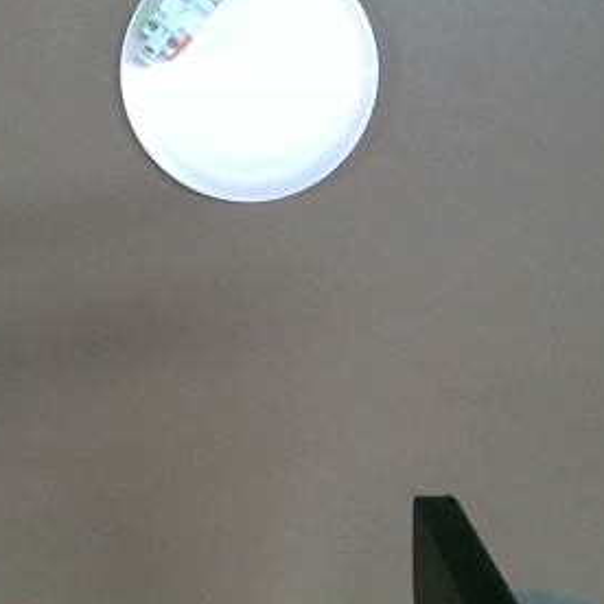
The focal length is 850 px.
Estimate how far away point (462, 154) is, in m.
0.630
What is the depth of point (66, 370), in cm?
66.2
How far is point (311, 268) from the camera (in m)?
0.646
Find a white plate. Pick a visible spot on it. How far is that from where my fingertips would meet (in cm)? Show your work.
Where the fingertips would meet: pixel (163, 515), depth ≈ 16.4 cm
White plate: pixel (261, 106), depth ≈ 62.3 cm
Forward = object depth − fingertip depth = 62.3 − 16.4 = 45.9 cm
Right of the fingertips ≈ 4.2 cm
Down from the fingertips ≈ -13.4 cm
Straight-line distance = √(forward² + right² + down²) = √(45.9² + 4.2² + (-13.4)²) = 48.0 cm
